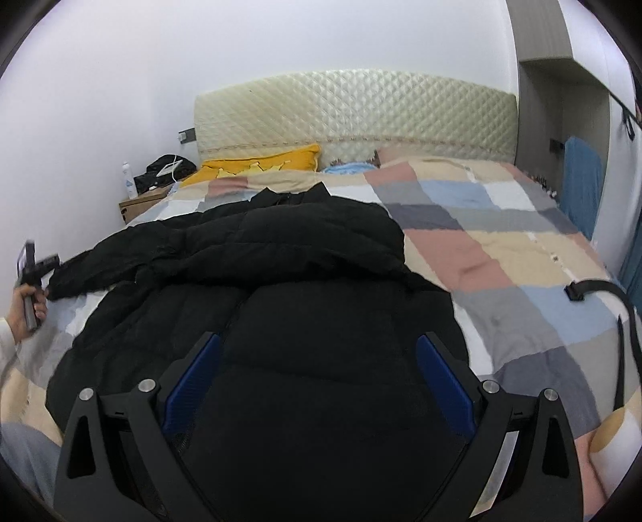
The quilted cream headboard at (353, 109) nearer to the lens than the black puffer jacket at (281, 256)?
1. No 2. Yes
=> 1
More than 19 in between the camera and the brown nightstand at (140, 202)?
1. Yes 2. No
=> 1
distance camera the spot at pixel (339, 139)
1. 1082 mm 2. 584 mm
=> 1
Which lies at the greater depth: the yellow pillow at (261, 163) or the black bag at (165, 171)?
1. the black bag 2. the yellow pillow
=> 1
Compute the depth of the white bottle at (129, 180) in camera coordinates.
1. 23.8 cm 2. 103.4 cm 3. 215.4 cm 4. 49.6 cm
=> 2
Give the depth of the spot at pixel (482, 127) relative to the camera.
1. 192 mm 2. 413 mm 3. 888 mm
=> 3
